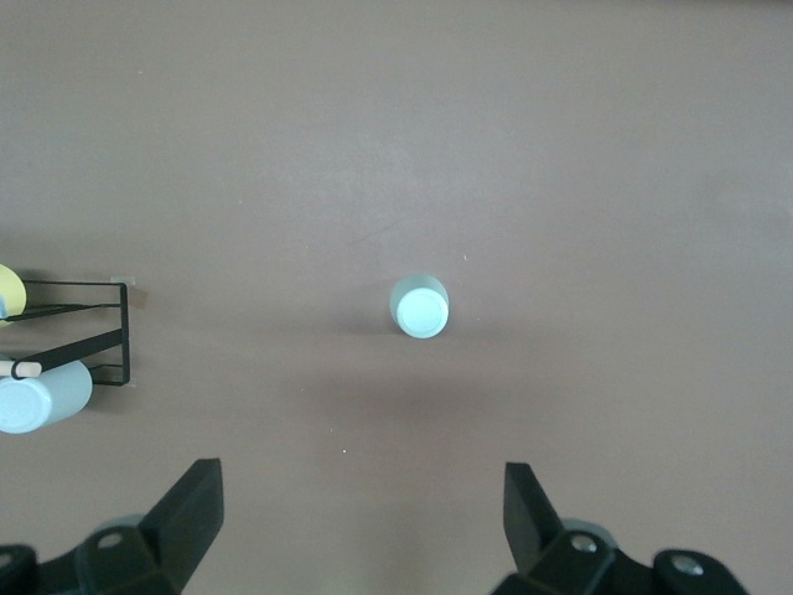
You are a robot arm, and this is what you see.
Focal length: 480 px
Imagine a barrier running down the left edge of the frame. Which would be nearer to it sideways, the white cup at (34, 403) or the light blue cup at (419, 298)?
the white cup

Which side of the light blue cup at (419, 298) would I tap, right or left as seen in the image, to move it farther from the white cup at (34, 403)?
left

